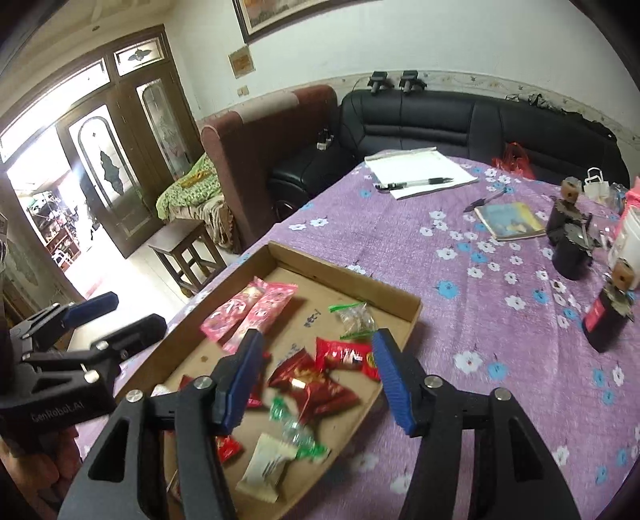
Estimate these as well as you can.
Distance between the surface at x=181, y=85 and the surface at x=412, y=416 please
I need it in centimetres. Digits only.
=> 357.9
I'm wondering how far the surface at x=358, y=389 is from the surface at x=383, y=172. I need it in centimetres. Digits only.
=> 41.1
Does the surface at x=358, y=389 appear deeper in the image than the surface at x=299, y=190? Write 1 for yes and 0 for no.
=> 0
